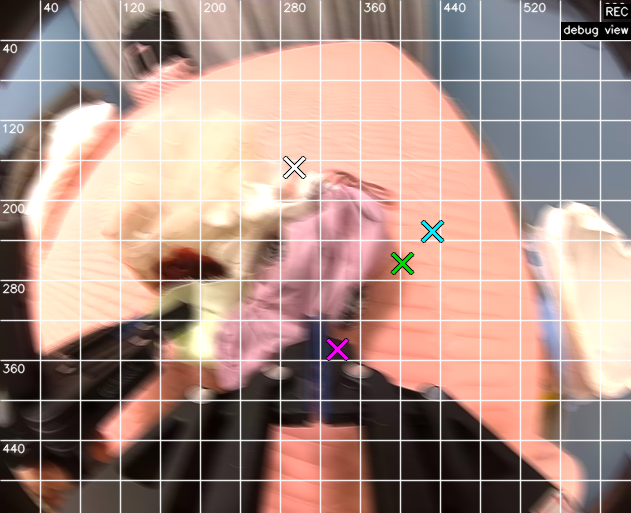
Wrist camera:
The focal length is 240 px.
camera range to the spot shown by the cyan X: 8 inches
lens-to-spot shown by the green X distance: 7 inches
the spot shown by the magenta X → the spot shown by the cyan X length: 6 inches
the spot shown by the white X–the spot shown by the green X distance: 7 inches
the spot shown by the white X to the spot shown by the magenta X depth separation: 7 inches
